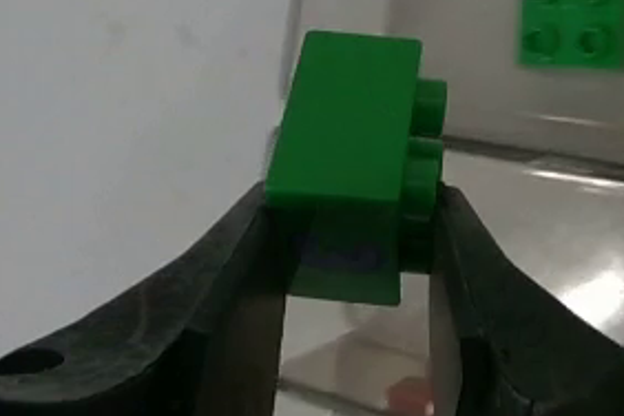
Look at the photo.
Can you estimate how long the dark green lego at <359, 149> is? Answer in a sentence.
The length of the dark green lego at <359, 149> is about 43 millimeters.
